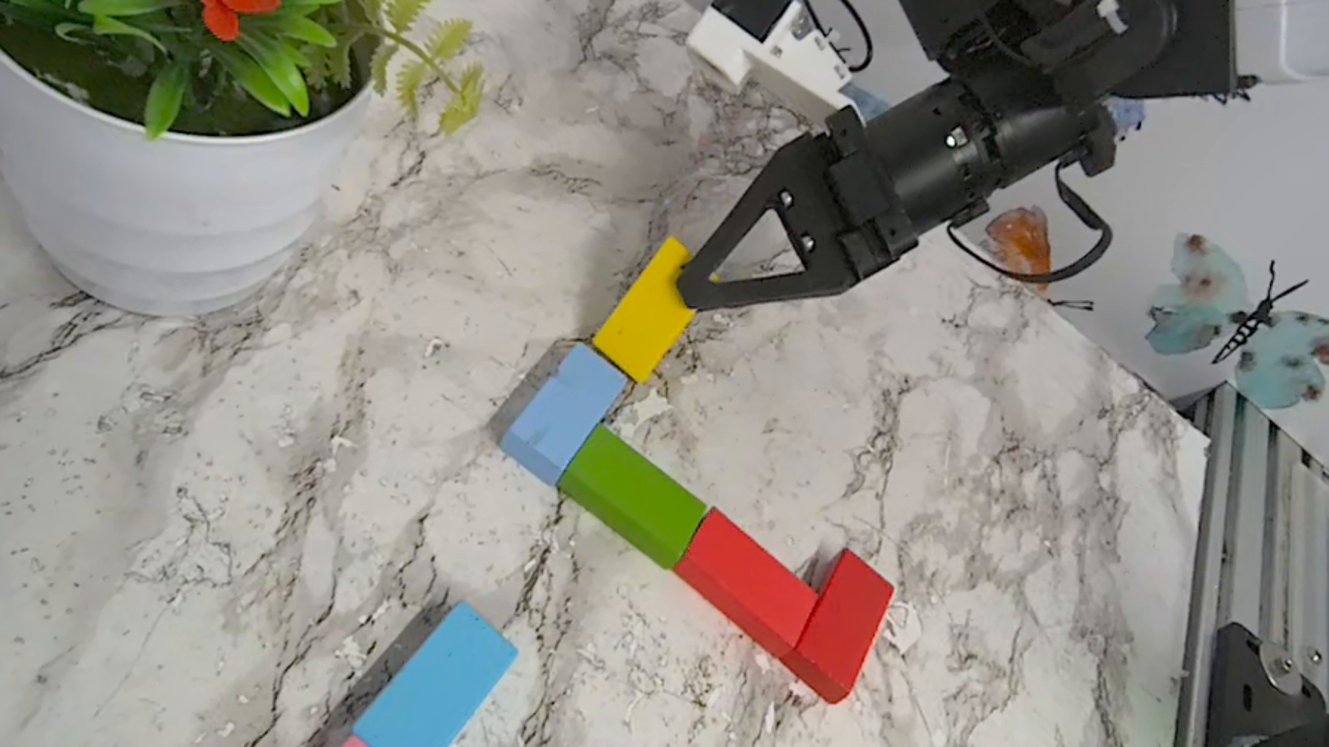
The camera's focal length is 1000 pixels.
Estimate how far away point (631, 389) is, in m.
0.479
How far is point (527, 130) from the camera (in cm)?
54.8
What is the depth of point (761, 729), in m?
0.412
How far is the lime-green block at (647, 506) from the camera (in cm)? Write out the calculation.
Real span ≈ 6.0 cm
Edge pixels: (576, 454), (692, 539)
Span in pixels = √((692 − 576)² + (539 − 454)²) = 144 px
Distance from the camera = focal length × real span ÷ span in pixels = 1000 × 6.0 ÷ 144 = 41.7 cm
